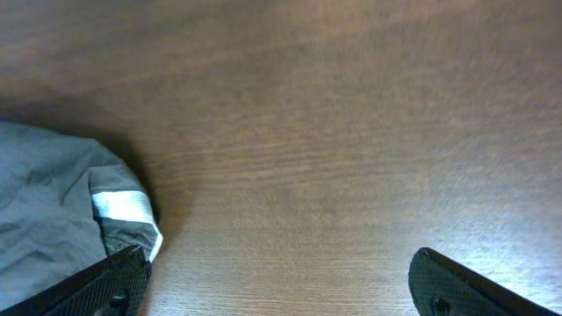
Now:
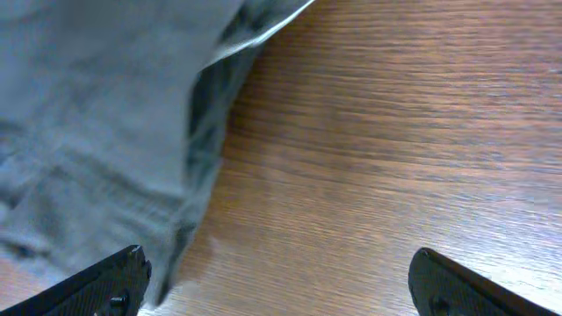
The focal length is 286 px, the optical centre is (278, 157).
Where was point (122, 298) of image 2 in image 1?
on the gripper
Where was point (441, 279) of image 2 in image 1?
on the gripper
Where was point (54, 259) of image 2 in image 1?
out of view
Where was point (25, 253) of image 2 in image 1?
out of view
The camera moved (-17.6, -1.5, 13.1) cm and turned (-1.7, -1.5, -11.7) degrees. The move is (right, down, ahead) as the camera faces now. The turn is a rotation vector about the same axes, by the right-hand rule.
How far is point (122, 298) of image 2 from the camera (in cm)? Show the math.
In image 1: it moves with the camera, so can't triangulate
Depth by eye ≈ 8.1 cm
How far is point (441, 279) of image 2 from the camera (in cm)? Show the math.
In image 1: it moves with the camera, so can't triangulate
Depth by eye ≈ 7.8 cm
